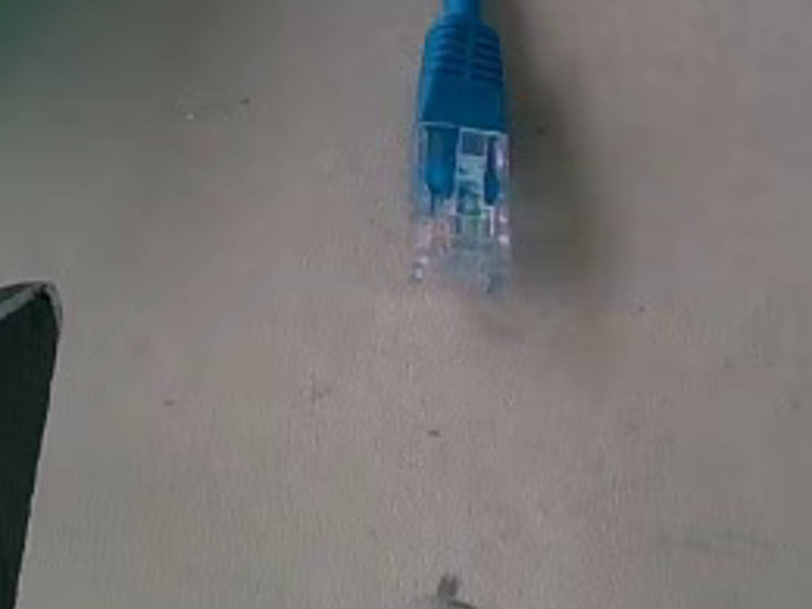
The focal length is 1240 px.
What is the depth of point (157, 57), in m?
0.175
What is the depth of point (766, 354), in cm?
14.8
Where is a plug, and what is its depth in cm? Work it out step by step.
Pixel: (460, 89)
Edges: (416, 154), (507, 154)
Size in the image = 507 − 416 = 91 px
True size ≈ 1.2 cm
Distance from the camera = focal length × true size ÷ size in the image = 1240 × 1.2 ÷ 91 = 16.4 cm
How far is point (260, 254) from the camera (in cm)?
15.6
